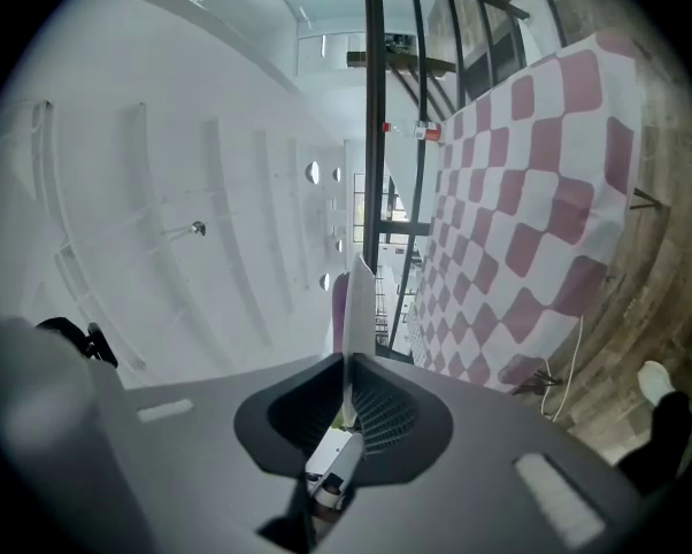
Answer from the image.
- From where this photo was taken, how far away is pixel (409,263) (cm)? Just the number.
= 93.2
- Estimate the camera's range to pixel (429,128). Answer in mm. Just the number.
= 449
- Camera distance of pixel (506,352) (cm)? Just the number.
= 24.5
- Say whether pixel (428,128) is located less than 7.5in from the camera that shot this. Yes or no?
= No.
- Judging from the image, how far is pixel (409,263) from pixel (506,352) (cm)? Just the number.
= 72.3
